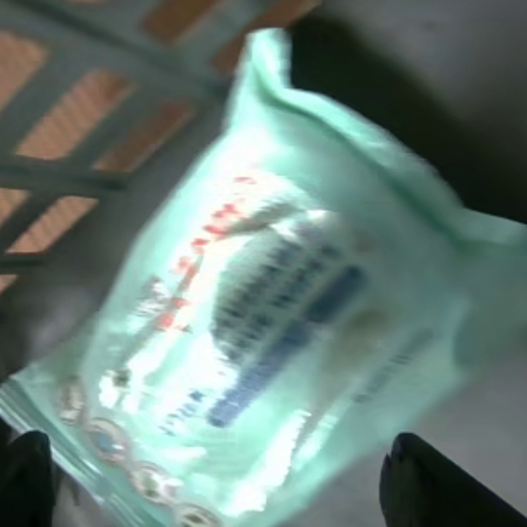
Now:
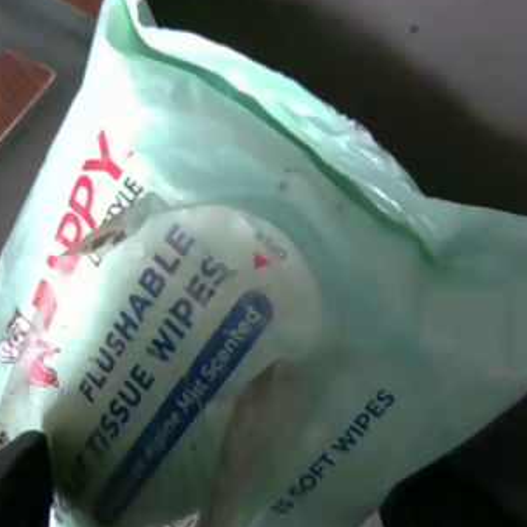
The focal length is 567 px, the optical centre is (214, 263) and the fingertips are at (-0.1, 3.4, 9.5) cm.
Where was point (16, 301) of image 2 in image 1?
[155, 271]
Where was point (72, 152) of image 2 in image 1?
[223, 170]
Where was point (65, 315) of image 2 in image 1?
[203, 279]
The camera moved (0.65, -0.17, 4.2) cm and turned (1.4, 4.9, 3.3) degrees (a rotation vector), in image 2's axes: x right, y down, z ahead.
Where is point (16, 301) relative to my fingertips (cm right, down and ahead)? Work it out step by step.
Same point in image 1: (155, 271)
Lens distortion: small
Without the rotation = (155, 271) rotated by (-1.4, -4.9, -3.3) degrees = (106, 290)
Disparity in x = 106 - 16 = 90 px
Pixels from centre = 106 - 214 = -108 px
Depth = (focal length * move right - pixels from centre * move ahead) / disparity = (567 * 0.65 - (-108) * 4.2) / 90 = (368.55 - (-453.6)) / 90 = 822.15 / 90 = 9.1 cm
Right of the camera = (x - centre x) * depth / focal length = (16 - 214) * 9.1 / 567 = -3.2 cm
Down from the camera = (y - centre y) * depth / focal length = (301 - 263) * 9.1 / 567 = 0.6 cm
From the fingertips = (right, down, depth) - fingertips = (-3.2, 0.6, 9.1) - (-0.1, 3.4, 9.5) = (-3.1, -2.8, -0.4) cm
Would the fingertips close on that exact spot? no
